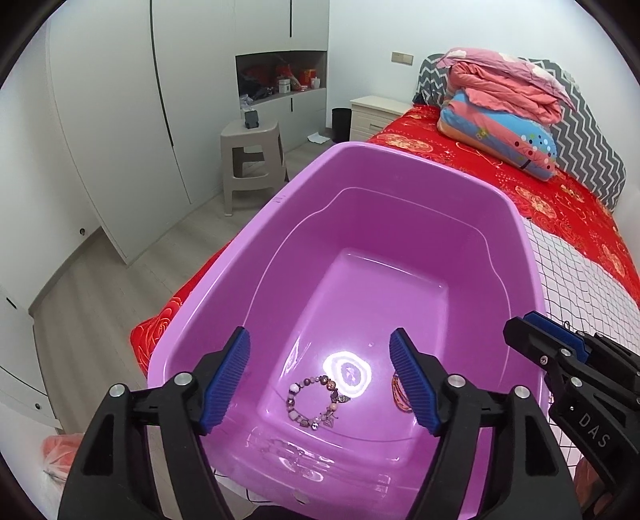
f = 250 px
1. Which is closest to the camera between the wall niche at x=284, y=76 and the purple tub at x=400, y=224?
The purple tub.
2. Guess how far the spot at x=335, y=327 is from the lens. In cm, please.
32.8 centimeters.
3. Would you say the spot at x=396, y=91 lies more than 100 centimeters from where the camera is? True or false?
True.
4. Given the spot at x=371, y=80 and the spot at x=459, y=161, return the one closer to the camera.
The spot at x=459, y=161.
